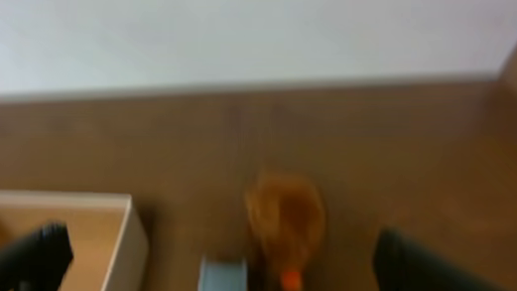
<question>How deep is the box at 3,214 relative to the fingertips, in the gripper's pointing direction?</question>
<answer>9.0 inches</answer>
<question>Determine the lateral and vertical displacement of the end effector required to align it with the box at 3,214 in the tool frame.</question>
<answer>left 10.0 inches, down 6.9 inches</answer>
